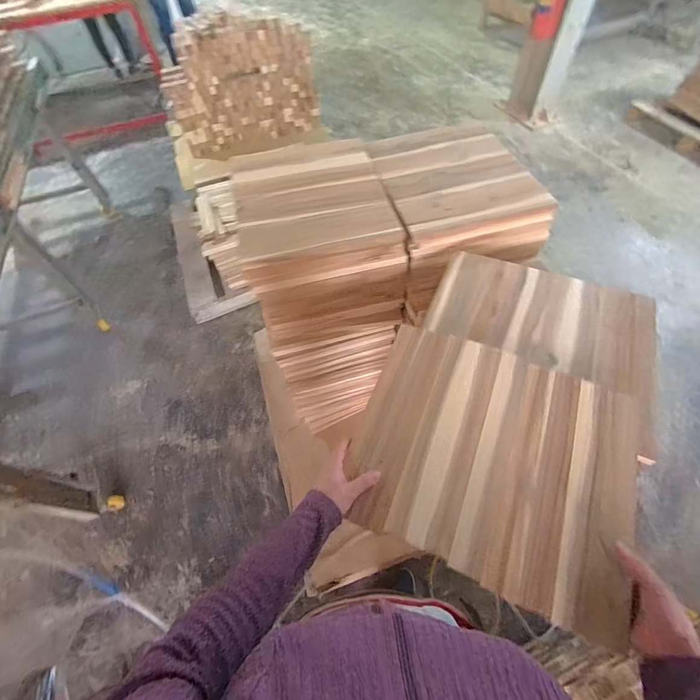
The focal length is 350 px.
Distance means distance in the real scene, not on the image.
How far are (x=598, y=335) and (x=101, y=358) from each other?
2052 mm

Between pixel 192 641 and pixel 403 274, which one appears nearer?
pixel 192 641

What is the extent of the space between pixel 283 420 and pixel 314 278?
27.49 inches

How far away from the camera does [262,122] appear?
8.066 feet

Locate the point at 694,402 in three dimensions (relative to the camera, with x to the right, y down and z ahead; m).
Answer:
(1.396, 0.214, 1.420)

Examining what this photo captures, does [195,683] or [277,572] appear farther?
[277,572]

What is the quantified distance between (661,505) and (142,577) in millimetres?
1866

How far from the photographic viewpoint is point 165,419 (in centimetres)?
157.9

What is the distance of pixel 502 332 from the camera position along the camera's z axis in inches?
26.13

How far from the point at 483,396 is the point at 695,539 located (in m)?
1.241

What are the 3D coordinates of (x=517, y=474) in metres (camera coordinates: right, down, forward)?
(0.245, 0.181, 0.513)

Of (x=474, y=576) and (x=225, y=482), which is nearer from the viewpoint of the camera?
(x=474, y=576)

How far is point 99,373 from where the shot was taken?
1716mm

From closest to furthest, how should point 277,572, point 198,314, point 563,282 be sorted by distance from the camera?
point 277,572 < point 563,282 < point 198,314

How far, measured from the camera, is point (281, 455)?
133.0cm

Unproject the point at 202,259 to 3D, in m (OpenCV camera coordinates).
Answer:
(-0.774, -0.476, 1.840)

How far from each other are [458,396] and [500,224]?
1.483ft

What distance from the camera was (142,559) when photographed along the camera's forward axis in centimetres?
125.1

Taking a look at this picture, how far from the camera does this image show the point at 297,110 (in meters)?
2.436

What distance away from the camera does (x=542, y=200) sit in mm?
761

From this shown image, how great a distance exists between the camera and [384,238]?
769 mm

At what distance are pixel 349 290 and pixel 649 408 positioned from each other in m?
0.629

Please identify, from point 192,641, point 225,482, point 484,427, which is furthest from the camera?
point 225,482
